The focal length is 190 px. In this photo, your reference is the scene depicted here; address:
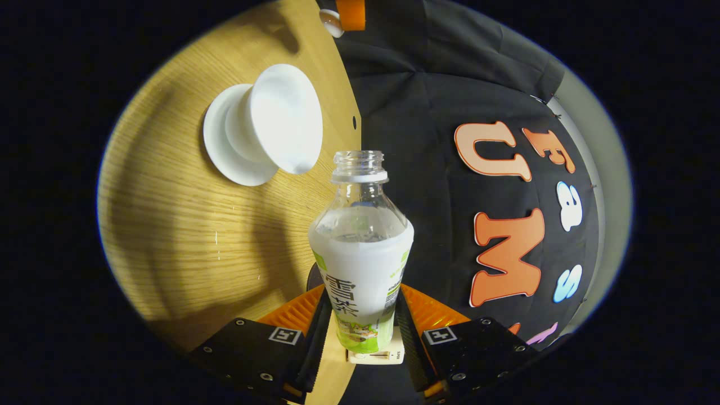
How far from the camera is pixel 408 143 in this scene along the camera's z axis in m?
0.560

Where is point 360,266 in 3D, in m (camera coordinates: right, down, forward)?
(0.000, 0.030, 0.077)

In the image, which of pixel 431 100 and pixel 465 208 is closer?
pixel 465 208

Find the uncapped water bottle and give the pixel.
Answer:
[360,264]

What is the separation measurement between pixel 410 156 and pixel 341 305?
54.9 centimetres

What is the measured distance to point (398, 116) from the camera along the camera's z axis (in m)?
0.584

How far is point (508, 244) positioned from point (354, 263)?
1.795ft

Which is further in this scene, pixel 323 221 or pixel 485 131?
pixel 485 131

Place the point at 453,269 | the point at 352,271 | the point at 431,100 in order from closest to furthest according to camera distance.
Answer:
the point at 352,271, the point at 453,269, the point at 431,100

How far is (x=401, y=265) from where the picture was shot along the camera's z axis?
0.088 m

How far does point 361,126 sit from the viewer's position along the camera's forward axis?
621 millimetres

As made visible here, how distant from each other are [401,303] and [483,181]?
52.4 cm

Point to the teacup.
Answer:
(281, 132)

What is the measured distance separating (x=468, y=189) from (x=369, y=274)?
0.513 metres

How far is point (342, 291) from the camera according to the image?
8.8 cm

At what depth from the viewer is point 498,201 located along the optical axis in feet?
1.420

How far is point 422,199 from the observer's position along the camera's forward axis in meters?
0.510

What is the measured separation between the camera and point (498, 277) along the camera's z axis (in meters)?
0.377

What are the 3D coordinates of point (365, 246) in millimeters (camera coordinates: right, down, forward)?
(2, 19, 75)
